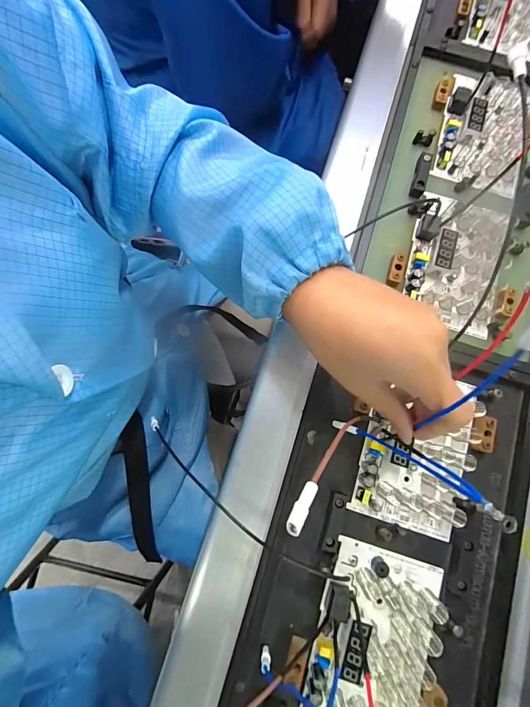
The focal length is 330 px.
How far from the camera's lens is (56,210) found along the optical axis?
0.608ft

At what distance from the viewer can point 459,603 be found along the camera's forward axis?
0.272 m

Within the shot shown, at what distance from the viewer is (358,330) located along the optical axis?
0.182 m

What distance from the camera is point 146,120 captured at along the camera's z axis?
22.4 cm

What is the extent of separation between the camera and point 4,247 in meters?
0.164

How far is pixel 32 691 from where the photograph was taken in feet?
1.498

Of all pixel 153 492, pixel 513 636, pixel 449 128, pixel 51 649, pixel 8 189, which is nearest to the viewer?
pixel 8 189

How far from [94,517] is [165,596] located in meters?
0.768

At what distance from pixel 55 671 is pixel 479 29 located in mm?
993

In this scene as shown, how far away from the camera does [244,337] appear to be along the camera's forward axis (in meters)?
0.543

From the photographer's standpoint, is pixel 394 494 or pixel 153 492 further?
pixel 153 492

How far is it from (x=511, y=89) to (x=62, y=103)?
0.437 meters

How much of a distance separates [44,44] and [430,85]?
14.82 inches

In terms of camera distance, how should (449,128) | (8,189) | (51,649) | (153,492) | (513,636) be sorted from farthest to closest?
(51,649), (153,492), (449,128), (513,636), (8,189)

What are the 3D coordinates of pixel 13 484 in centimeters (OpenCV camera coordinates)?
(-15.0, 7.8, 20.4)

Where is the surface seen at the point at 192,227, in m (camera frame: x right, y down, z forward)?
(-0.049, -0.086, 0.221)

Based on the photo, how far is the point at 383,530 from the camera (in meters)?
0.273

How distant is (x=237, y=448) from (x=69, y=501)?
0.585 feet

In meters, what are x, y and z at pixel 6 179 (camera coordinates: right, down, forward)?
(-0.127, -0.086, 0.162)

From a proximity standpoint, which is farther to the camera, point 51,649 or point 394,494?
point 51,649

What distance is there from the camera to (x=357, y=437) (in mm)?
294

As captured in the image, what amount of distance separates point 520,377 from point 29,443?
0.385 meters

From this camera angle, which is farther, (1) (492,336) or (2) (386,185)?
(2) (386,185)
